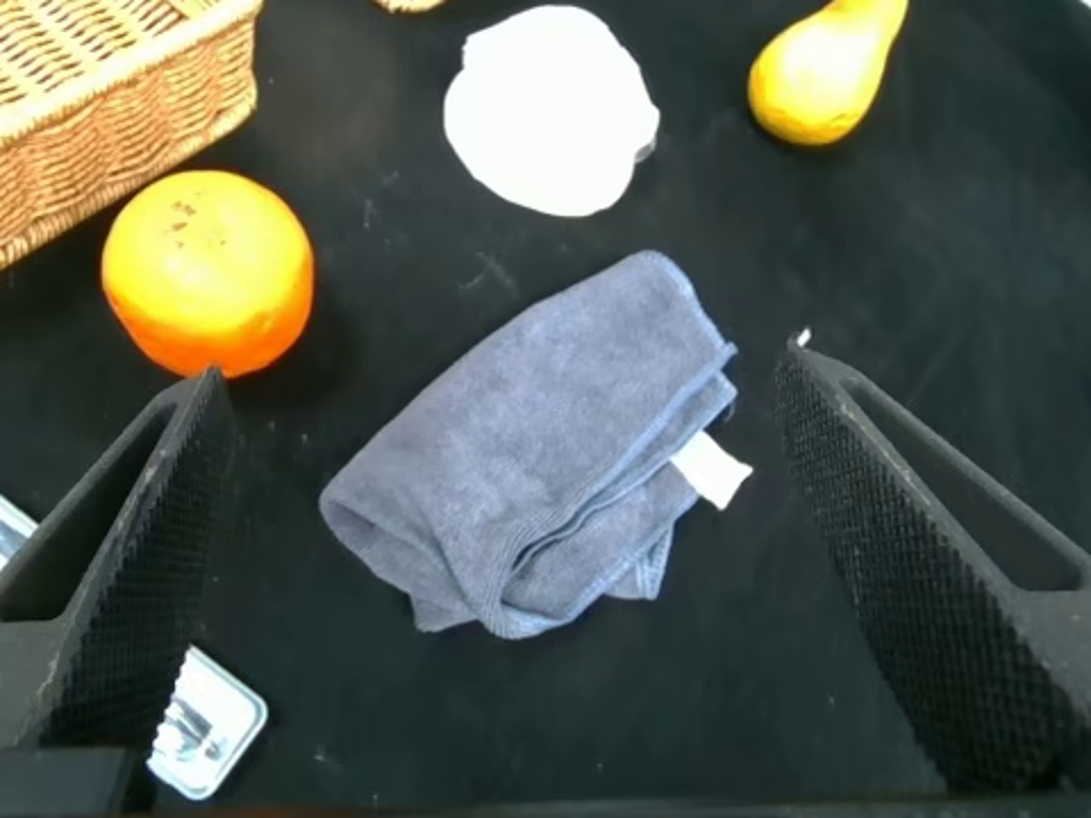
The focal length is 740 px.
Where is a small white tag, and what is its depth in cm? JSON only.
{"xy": [712, 469], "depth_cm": 30.7}
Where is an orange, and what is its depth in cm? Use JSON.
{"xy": [207, 248], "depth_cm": 23.1}
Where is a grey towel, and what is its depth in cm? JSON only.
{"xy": [505, 503], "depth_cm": 26.5}
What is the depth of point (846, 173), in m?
0.43
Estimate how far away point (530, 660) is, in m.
0.28
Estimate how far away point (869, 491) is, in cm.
9.5
